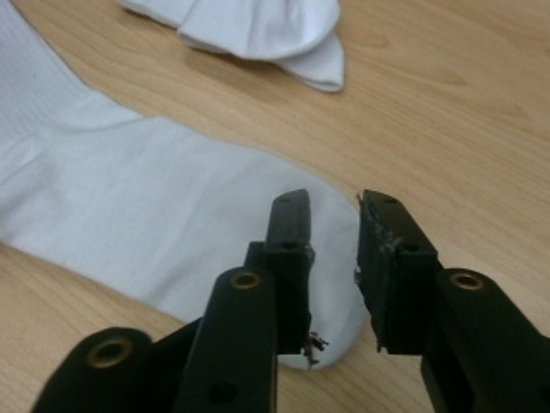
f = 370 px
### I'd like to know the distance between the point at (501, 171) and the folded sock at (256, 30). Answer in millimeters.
roughly 144 millimeters

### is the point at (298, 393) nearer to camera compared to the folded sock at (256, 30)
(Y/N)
Y

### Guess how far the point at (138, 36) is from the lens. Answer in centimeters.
roughly 21.3 centimeters

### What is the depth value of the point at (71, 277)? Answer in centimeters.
roughly 15.7 centimeters

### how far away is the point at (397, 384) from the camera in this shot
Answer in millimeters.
roughly 142 millimeters

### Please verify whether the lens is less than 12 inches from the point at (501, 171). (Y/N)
Y

